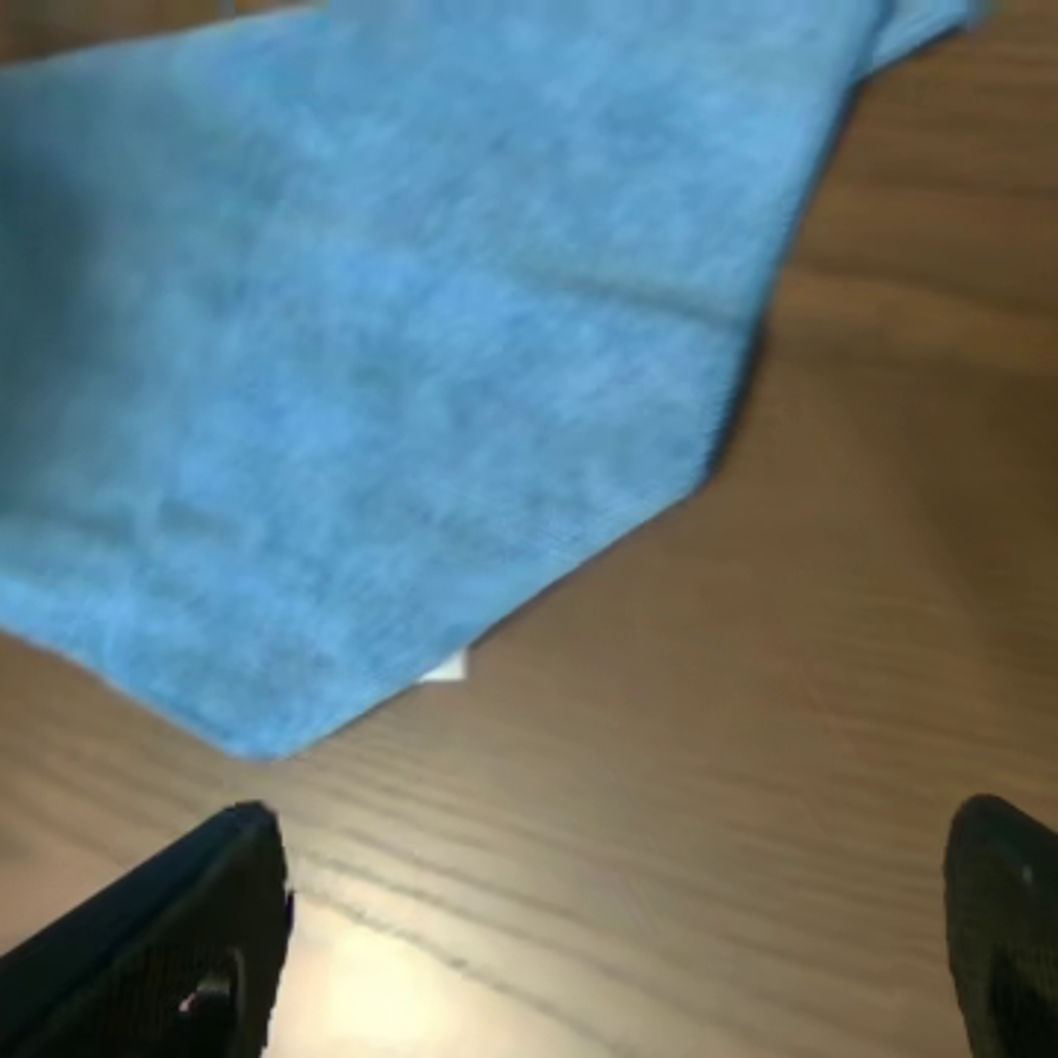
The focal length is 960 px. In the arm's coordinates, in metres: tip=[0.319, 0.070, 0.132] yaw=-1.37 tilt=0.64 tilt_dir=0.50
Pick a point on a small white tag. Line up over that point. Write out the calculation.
Small white tag: at (442, 674)
Going straight down, the gripper lands at: (726, 769)
Gap right in the picture ~ -0.075 m
Gap up in the picture ~ 0.023 m
Picture right, in the arm's axes = (cos(yaw), sin(yaw)) = (cos(-1.37), sin(-1.37)) = (0.199, -0.980)
Picture up, in the arm's axes = (-sin(yaw), cos(yaw)) = (0.980, 0.199)
Move = gap right * picture right + gap up * picture up = -0.075 * (0.199, -0.980) + 0.023 * (0.980, 0.199) = (0.008, 0.078) m
Target = tip + move = (0.319, 0.070) + (0.008, 0.078) = (0.327, 0.148) m
Length of the move = sqrt(0.008**2 + 0.078**2) = 0.078 m
Lined up before moving (within 0.02 m)? 0.078 >= 0.02, so no
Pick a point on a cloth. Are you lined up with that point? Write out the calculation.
Cloth: at (321, 383)
Going straight down, the gripper lands at: (726, 769)
Gap right in the picture ~ -0.112 m
Gap up in the picture ~ 0.103 m
Picture right, in the arm's axes = (cos(yaw), sin(yaw)) = (cos(-1.37), sin(-1.37)) = (0.199, -0.980)
Picture up, in the arm's axes = (-sin(yaw), cos(yaw)) = (0.980, 0.199)
Move = gap right * picture right + gap up * picture up = -0.112 * (0.199, -0.980) + 0.103 * (0.980, 0.199) = (0.079, 0.130) m
Target = tip + move = (0.319, 0.070) + (0.079, 0.130) = (0.398, 0.200) m
Length of the move = sqrt(0.079**2 + 0.130**2) = 0.152 m
Lined up (within 0.02 m)? 0.152 >= 0.02, so no
